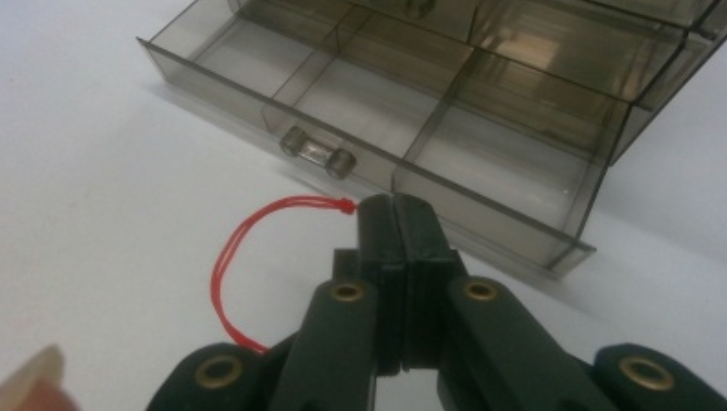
Looking through the camera, the spot at pixel x=8, y=169 is about 20.0 cm away.
The Euclidean distance from the open drawer seen at x=371, y=98 to the spot at pixel x=184, y=186 measures 10.6 cm.
As the crow flies, the spot at pixel x=373, y=118 to the spot at pixel x=68, y=360 is 17.1 cm.
